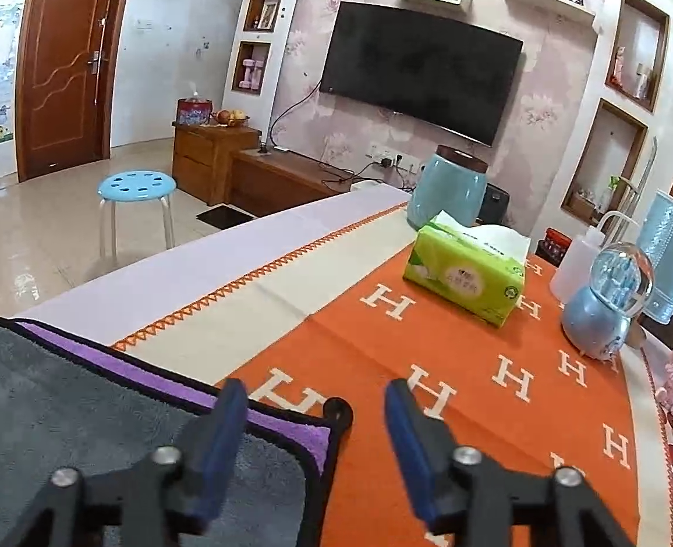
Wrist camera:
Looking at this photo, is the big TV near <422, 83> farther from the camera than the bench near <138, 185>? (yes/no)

Yes.

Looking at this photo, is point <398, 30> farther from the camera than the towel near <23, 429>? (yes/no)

Yes.

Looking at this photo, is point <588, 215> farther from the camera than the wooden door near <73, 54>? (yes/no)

No.

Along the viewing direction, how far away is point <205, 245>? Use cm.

37 cm.

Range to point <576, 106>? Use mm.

1390 mm.

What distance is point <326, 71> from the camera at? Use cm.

198 cm.

